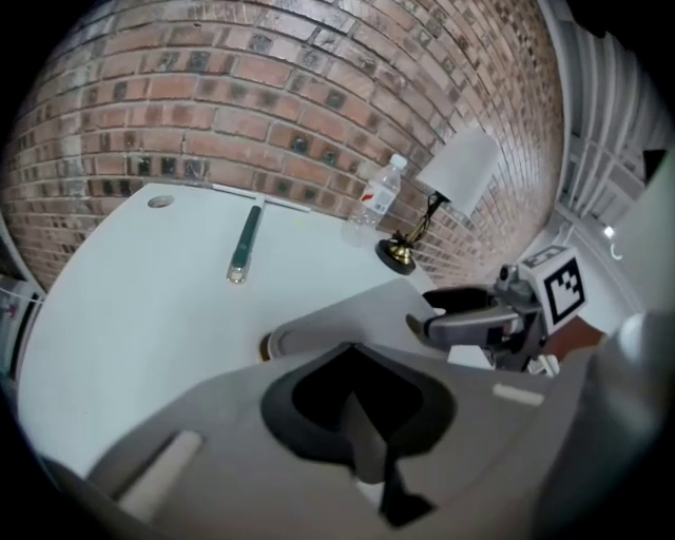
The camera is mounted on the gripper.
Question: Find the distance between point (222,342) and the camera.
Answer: 13.0 centimetres.

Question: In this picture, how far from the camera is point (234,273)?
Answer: That's 18.4 centimetres.

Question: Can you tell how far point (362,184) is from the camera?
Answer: The camera is 42.7 centimetres from point (362,184).

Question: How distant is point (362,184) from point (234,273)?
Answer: It's about 40.4 centimetres.

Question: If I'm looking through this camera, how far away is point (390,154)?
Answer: Approximately 37.9 centimetres.

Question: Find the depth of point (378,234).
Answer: Point (378,234) sits about 54.2 centimetres away.

